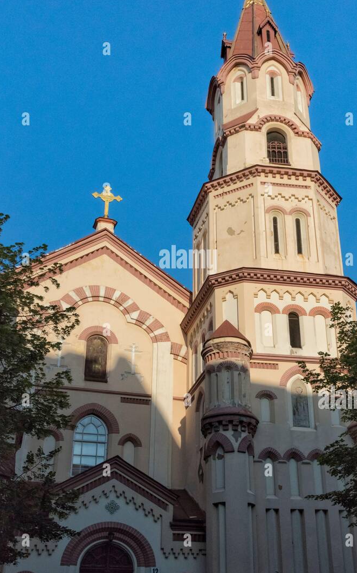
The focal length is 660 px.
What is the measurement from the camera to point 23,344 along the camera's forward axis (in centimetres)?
1574

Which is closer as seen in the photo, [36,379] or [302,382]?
[36,379]

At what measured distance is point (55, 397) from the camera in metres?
17.1

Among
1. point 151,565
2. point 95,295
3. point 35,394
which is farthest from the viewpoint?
point 95,295

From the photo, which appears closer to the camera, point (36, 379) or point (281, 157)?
point (36, 379)

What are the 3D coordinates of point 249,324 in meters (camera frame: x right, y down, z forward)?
(2.83, 1.50, 25.95)

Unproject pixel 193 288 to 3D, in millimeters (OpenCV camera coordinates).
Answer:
(731, 106, 32243)

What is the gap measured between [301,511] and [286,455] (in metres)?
1.95

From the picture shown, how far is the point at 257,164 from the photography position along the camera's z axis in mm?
29830

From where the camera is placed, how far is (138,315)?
30.2 m

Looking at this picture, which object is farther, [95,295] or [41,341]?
[95,295]

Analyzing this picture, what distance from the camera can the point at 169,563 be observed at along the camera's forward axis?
74.1 feet

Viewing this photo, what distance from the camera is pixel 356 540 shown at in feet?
75.0

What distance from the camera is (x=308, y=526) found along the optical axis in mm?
22735

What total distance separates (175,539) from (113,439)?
5484mm

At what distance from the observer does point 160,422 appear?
91.8 ft

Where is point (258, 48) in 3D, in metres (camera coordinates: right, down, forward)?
(4.27, -12.65, 34.85)

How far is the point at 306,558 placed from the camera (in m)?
22.4

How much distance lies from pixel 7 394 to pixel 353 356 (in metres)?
8.62

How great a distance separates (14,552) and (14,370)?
450cm

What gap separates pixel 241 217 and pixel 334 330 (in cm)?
661

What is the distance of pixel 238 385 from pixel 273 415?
187 centimetres

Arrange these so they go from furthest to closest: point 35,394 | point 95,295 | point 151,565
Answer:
point 95,295 → point 151,565 → point 35,394
